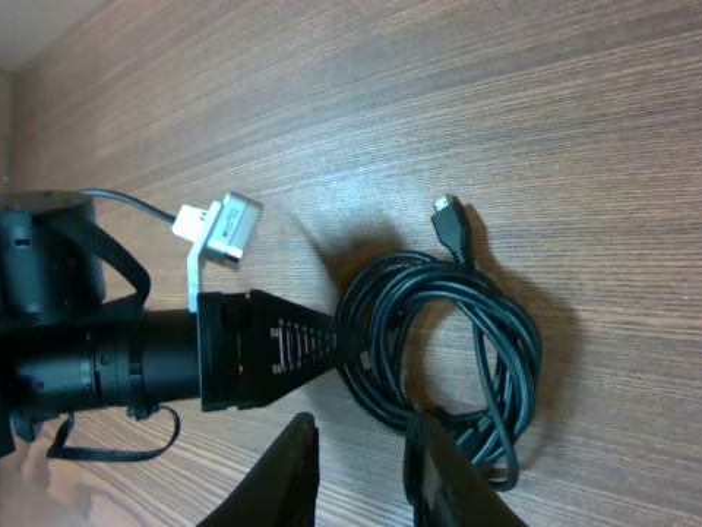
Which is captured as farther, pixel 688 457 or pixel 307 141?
pixel 307 141

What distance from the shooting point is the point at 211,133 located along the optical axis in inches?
18.23

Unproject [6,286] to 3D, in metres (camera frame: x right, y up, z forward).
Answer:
(-0.172, -0.011, 0.241)

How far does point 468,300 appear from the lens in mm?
262

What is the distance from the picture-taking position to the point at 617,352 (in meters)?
0.240

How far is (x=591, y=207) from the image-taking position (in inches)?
9.87

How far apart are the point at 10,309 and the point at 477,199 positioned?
26.3 centimetres

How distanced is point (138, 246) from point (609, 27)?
0.489 m

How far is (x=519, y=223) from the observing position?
0.275m

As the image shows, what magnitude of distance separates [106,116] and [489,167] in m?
0.516

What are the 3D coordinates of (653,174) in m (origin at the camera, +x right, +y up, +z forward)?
(0.153, 0.045, 0.233)

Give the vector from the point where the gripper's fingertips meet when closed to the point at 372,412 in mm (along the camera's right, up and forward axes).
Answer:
(11, -62, 215)

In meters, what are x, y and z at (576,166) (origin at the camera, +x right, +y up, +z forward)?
(0.125, 0.054, 0.256)

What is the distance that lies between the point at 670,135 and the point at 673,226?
46 mm

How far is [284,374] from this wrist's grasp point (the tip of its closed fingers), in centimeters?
18.9

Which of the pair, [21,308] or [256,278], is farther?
[256,278]

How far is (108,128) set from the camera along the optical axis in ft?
1.947

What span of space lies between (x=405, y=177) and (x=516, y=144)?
7.8cm

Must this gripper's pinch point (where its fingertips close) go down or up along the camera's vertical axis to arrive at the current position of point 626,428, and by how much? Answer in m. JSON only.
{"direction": "down", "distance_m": 0.050}

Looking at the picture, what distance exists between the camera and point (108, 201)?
586 millimetres

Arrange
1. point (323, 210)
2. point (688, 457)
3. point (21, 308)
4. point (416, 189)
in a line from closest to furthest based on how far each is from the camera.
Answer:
point (688, 457) < point (21, 308) < point (416, 189) < point (323, 210)

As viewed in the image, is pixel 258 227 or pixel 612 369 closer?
pixel 612 369

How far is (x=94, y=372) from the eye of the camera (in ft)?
0.854

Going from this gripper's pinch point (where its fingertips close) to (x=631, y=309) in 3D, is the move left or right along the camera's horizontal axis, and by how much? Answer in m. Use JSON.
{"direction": "right", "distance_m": 0.141}

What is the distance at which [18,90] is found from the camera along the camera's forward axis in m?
0.797

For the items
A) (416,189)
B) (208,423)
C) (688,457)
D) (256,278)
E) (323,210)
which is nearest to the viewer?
(688,457)

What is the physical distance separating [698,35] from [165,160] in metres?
0.466
